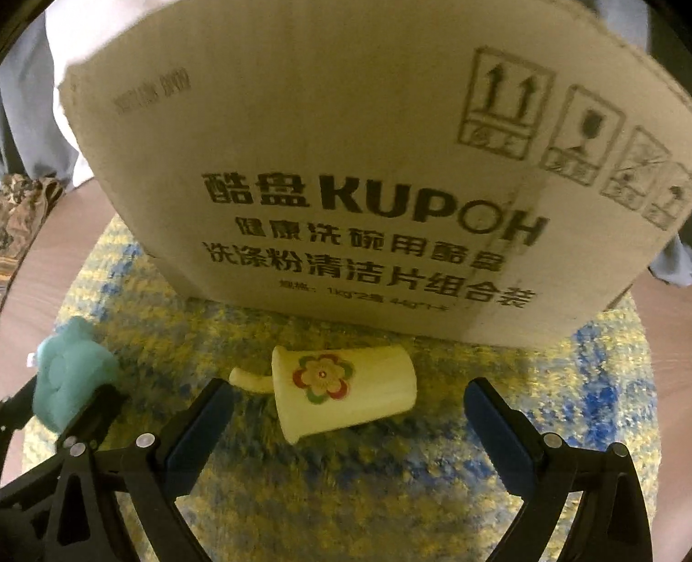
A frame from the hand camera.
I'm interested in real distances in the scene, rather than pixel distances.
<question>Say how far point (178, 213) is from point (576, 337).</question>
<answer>A straight line from point (178, 213) to point (576, 337) would be 23.0 cm long.</answer>
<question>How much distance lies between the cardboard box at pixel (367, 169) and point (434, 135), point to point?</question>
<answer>distance from the cardboard box at pixel (367, 169) to point (434, 135) is roughly 1.9 cm</answer>
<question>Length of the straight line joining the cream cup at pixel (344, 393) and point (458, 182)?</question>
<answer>Taking depth into account, the cream cup at pixel (344, 393) and point (458, 182) are 8.0 cm apart.</answer>
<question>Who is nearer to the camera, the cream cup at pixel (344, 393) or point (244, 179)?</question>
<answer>Between the cream cup at pixel (344, 393) and point (244, 179), the one that comes first in depth is point (244, 179).</answer>
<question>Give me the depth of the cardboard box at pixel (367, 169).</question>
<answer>In camera coordinates, the cardboard box at pixel (367, 169) has a depth of 6.6 cm.</answer>
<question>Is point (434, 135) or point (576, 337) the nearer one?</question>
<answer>For point (434, 135) versus point (576, 337), closer to the camera is point (434, 135).</answer>
